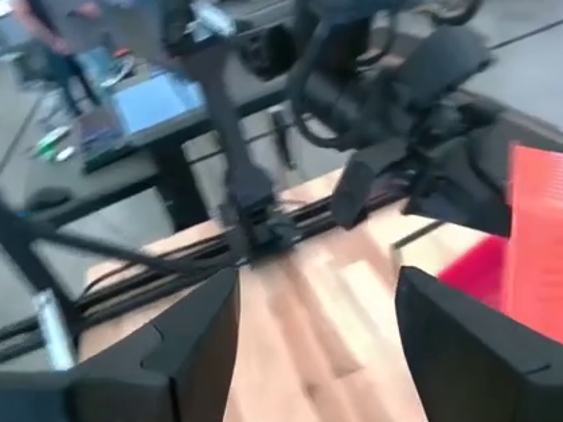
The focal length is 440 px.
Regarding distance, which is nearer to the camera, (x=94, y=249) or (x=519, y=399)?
(x=519, y=399)

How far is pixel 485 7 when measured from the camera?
4.315 meters

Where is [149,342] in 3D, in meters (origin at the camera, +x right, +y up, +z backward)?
(-0.020, -0.020, -0.066)

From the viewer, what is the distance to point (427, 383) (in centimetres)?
8.9

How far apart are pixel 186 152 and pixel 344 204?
0.916 m

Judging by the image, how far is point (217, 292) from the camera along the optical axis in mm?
87

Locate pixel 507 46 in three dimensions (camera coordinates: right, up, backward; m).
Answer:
(1.787, 1.304, -3.454)

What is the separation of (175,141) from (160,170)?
0.082m

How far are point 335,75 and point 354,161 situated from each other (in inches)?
4.07

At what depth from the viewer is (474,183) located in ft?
0.959

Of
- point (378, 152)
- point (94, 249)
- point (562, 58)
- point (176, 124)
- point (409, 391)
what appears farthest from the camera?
point (562, 58)

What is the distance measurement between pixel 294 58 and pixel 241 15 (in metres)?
0.094

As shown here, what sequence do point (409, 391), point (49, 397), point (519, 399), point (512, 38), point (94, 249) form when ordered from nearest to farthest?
point (49, 397), point (519, 399), point (409, 391), point (94, 249), point (512, 38)

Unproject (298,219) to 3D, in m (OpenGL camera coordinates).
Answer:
(0.034, -0.017, -0.851)

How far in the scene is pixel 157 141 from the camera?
3.510 feet

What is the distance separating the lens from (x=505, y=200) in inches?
11.19

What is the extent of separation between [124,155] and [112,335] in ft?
1.949

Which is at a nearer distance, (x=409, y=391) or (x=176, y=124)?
(x=409, y=391)

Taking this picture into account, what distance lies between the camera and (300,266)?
0.763m

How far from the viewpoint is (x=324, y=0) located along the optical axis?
278 millimetres

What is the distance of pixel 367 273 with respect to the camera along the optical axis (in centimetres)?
71.3

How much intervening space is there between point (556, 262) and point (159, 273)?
0.713 metres

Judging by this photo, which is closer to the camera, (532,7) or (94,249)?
(94,249)
